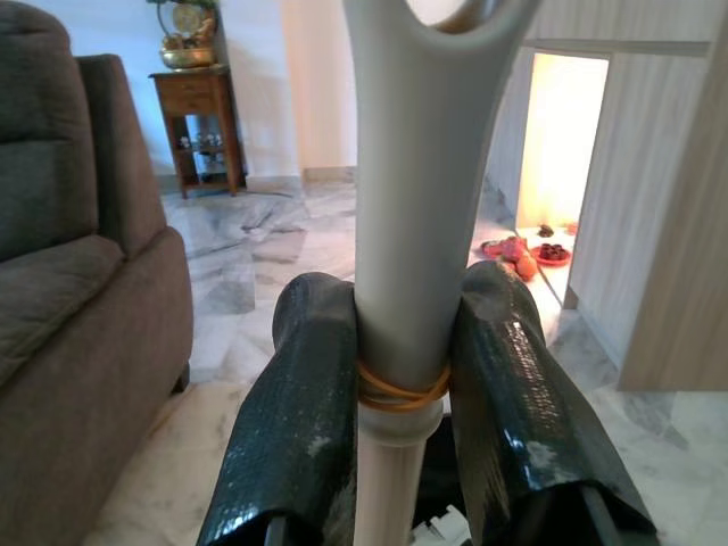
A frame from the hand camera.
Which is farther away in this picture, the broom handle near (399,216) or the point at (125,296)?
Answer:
the point at (125,296)
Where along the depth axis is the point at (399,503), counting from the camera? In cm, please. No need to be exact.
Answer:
12 cm
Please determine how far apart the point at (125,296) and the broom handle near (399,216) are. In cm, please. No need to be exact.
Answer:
92 cm
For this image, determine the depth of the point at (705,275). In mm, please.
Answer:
995 mm
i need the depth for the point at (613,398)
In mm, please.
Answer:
1139 mm
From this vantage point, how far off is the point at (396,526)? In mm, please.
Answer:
130 mm
